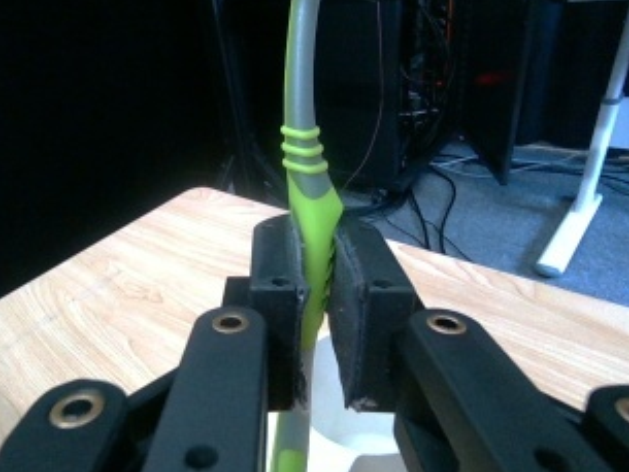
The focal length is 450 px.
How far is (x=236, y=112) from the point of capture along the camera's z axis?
1.302 meters

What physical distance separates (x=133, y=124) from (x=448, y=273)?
93.3 cm

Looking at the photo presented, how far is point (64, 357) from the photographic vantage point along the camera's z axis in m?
0.373

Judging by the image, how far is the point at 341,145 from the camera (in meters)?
1.660

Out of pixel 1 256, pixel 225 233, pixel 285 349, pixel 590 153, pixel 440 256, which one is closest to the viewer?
pixel 285 349

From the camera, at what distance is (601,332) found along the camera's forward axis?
36.1 centimetres

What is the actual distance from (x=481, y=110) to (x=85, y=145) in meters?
1.411

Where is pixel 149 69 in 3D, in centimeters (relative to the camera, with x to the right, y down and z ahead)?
(-41.7, -42.3, 109.2)

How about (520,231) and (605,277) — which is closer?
(605,277)

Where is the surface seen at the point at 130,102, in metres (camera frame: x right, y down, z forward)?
(-0.456, -0.334, 1.069)

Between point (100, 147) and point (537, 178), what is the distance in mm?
1582

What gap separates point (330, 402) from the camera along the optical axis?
0.264 meters

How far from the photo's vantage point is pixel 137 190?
114.8 centimetres

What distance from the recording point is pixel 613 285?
1.276 m

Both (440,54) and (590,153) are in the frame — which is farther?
(440,54)

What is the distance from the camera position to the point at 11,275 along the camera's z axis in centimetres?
91.2

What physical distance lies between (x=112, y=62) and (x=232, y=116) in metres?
0.386

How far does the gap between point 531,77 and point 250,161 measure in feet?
3.979

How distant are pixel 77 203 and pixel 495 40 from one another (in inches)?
56.42

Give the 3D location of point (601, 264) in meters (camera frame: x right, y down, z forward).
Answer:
(0.803, 0.081, 1.350)

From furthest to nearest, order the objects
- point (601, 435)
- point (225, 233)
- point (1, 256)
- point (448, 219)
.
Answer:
point (448, 219)
point (1, 256)
point (225, 233)
point (601, 435)

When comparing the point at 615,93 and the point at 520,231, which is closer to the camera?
the point at 615,93

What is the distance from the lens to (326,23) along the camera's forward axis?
142.9 cm
